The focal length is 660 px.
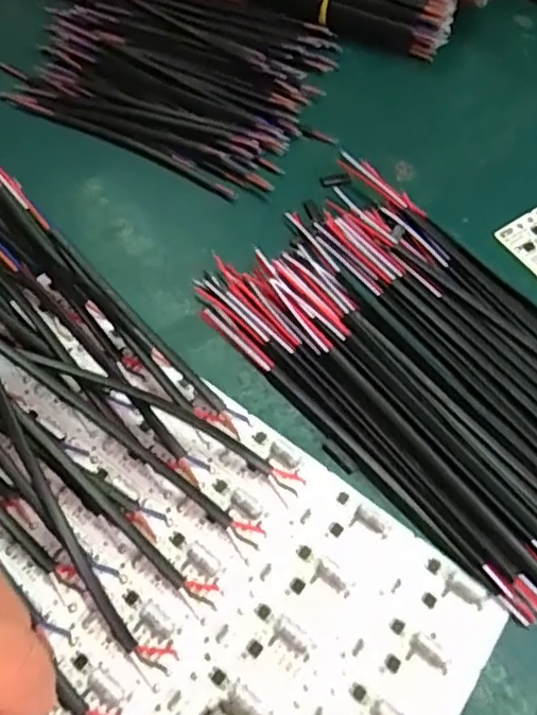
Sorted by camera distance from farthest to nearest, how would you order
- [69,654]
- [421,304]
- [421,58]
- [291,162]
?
[421,58]
[291,162]
[421,304]
[69,654]

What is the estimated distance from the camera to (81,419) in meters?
0.271

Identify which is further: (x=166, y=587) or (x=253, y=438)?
(x=253, y=438)

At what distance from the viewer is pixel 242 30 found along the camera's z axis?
379mm

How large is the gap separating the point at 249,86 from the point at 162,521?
0.235 meters

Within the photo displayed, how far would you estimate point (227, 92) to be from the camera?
351 millimetres

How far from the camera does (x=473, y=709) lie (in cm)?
23.4

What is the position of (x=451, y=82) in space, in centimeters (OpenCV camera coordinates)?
(10.7, -16.2, 37.8)

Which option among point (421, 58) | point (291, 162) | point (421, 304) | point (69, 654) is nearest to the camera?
point (69, 654)

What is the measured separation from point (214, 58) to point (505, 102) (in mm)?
171

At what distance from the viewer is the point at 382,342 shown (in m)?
0.290

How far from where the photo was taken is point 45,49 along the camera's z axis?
36.5 centimetres

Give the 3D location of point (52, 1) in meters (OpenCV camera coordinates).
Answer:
(-0.137, -0.225, 0.392)

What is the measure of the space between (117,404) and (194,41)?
0.226 meters

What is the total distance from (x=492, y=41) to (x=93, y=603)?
377 millimetres

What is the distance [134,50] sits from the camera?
360mm

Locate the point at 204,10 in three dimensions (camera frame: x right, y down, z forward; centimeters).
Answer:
(-3.9, -21.2, 38.2)

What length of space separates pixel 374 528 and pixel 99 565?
0.103 metres

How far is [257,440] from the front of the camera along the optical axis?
27.1 centimetres

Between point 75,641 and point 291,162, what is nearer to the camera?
point 75,641

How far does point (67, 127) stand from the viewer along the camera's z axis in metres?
0.346

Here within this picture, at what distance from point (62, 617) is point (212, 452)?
0.262ft

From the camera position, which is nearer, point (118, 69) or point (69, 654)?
point (69, 654)
